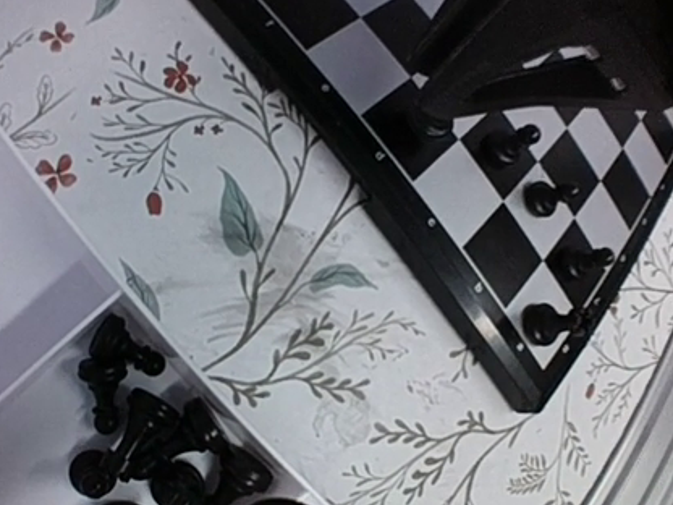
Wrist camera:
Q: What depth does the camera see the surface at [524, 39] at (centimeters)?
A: The camera is 12.9 cm from the surface at [524, 39].
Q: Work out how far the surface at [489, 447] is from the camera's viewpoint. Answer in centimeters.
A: 22.0 cm from the camera.
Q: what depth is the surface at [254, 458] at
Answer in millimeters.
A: Somewhere near 168 mm.
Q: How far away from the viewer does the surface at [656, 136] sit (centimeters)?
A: Maybe 28.3 cm.
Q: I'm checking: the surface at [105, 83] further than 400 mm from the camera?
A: no
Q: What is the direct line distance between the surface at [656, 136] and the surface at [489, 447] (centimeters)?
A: I get 20.3 cm.
